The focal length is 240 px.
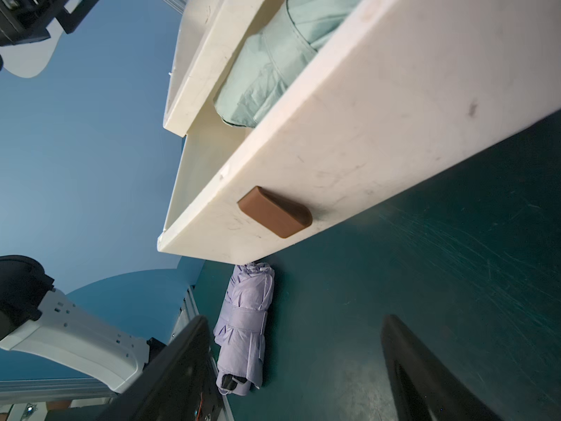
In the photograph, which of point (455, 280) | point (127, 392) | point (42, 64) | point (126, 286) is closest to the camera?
point (127, 392)

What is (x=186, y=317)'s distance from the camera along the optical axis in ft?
2.470

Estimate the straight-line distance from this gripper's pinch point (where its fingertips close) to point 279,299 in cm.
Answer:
32.4

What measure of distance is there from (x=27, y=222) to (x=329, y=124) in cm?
81.3

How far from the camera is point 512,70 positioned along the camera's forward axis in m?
0.067

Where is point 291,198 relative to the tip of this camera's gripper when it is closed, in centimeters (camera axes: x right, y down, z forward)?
(0.2, -5.3, 2.3)

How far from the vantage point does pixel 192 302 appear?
75.5cm

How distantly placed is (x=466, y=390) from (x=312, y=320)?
290 millimetres

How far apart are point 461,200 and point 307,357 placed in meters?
0.257

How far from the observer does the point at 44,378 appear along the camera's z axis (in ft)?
2.202

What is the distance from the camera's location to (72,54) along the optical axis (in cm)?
57.9

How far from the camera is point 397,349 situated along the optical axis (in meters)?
0.083

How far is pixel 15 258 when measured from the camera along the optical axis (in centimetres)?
35.8

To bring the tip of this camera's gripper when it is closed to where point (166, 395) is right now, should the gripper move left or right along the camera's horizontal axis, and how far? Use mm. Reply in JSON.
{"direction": "left", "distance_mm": 36}

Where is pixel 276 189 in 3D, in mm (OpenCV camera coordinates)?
(-1, -10, 115)

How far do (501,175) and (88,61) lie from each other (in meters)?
0.846

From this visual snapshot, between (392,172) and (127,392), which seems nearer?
(127,392)

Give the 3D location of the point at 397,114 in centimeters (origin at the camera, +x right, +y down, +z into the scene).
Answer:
(4.1, -3.1, 8.0)

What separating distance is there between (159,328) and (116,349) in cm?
39.4

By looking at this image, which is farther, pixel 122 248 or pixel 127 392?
pixel 122 248

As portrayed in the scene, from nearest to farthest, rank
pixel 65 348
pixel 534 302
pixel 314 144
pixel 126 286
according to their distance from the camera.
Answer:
pixel 314 144 → pixel 534 302 → pixel 65 348 → pixel 126 286

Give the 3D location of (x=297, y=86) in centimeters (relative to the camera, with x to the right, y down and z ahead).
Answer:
(0.6, -4.0, 8.0)

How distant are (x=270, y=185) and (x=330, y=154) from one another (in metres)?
0.032

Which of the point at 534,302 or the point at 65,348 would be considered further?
the point at 65,348

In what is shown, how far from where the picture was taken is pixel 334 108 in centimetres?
7.9

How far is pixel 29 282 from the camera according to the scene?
1.177ft

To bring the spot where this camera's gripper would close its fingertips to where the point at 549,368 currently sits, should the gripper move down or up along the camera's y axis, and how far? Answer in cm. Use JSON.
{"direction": "down", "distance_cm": 5.1}
